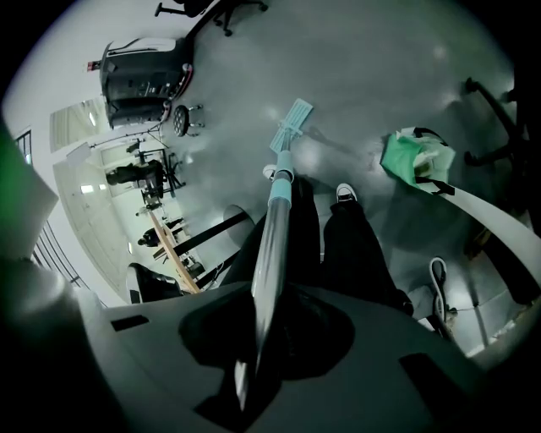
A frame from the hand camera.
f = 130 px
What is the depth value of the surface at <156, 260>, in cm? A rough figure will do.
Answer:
561 centimeters
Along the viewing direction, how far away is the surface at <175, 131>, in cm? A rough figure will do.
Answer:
105 centimeters
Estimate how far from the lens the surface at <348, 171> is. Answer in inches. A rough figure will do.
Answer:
24 inches
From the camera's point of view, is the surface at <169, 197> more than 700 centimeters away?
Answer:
no
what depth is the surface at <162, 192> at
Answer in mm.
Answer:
1686 millimeters
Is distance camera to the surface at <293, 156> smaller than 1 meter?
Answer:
yes
